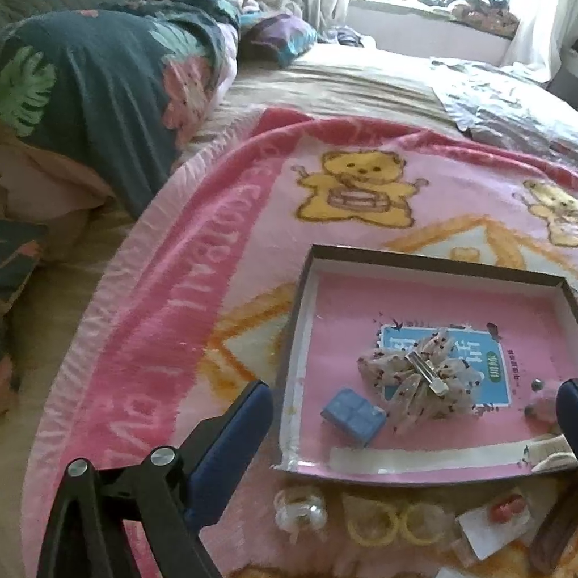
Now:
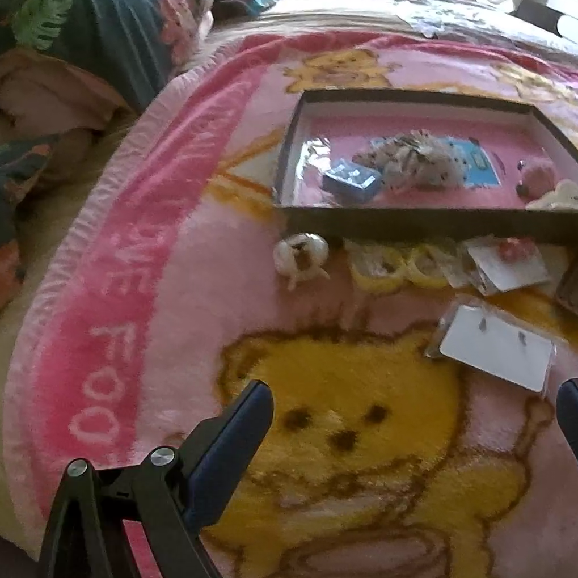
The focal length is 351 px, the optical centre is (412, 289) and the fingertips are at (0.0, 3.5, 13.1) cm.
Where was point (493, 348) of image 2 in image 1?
out of view
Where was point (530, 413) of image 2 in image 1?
out of view
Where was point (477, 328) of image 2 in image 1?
out of view
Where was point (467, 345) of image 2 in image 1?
out of view
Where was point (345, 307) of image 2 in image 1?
[339, 559]
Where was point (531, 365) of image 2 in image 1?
out of view
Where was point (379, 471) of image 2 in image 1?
out of view
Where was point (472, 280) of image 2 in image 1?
[456, 548]
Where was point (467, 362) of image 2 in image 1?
out of view
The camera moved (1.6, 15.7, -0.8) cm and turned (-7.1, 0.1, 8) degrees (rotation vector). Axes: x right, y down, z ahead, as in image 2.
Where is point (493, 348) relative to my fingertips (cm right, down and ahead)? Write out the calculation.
Same point in image 1: out of view, so can't triangulate
Depth ≈ 19.9 cm
Right of the camera ≈ 4.8 cm
Down from the camera ≈ 3.4 cm
Offset = (right, down, depth) - fingertips = (4.8, 3.4, 19.9) - (0.0, 3.5, 13.1) = (4.8, -0.1, 6.8) cm
Would the fingertips close on that exact spot? no
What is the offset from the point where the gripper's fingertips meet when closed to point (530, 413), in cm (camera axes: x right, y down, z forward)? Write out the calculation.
Same point in image 1: out of view, so can't triangulate
Depth ≈ 18.4 cm
Right of the camera ≈ 6.8 cm
Down from the camera ≈ 7.1 cm
Offset = (right, down, depth) - fingertips = (6.8, 7.1, 18.4) - (0.0, 3.5, 13.1) = (6.8, 3.6, 5.3) cm
Would the fingertips close on that exact spot? no
